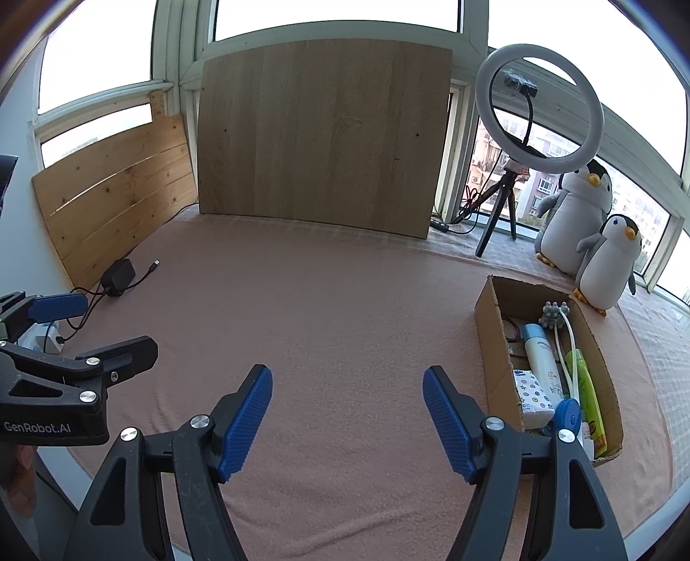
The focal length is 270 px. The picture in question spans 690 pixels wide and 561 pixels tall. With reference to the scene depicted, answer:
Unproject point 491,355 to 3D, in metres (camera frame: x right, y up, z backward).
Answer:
(0.166, -0.064, -0.268)

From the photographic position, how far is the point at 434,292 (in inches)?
15.16

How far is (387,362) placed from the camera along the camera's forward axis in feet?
0.957

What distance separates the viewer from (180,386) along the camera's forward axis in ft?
0.808

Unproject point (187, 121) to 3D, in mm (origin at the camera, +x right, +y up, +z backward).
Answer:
(-421, 471, -497)

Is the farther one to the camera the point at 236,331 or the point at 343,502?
the point at 236,331

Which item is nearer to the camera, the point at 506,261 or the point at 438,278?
the point at 438,278

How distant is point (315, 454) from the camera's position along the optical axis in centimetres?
21.2

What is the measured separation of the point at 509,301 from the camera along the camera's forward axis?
0.335 metres

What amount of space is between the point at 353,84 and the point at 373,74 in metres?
0.044

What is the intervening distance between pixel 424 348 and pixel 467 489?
0.173m

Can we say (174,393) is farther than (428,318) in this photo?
No

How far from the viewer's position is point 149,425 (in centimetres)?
20.4

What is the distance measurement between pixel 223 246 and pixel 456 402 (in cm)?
47.9

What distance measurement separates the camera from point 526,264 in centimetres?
47.9

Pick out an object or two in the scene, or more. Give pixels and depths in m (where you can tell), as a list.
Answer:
- tripod (508, 181): 0.426 m
- long cardboard box (490, 341): 0.279 m
- green tube (588, 393)
- patterned tissue pack (531, 395): 0.205 m
- grey massager (554, 315): 0.300 m
- white bottle (540, 356): 0.251 m

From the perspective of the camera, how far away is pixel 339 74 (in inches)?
14.52

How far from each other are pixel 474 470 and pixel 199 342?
0.323 metres
